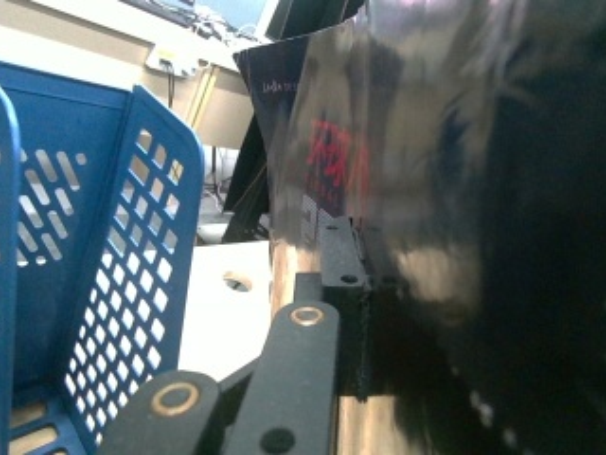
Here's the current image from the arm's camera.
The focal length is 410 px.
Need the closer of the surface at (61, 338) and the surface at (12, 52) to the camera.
the surface at (61, 338)
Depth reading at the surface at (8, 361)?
about 17.5 centimetres
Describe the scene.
A black gripper reaches in from the bottom of the view, its jaw against a large, glossy dark item with red markings. A plastic container with cut-out holes stands to the left. Behind them is a pale surface with cables and other clutter.
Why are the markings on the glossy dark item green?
The markings on the glossy dark item are red, not green.
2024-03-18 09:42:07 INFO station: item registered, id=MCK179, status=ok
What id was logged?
The logged id was MCK179.
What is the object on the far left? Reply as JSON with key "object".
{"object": "blue plastic basket"}
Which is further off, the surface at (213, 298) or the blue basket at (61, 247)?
the surface at (213, 298)
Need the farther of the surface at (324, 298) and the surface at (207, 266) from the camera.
the surface at (207, 266)
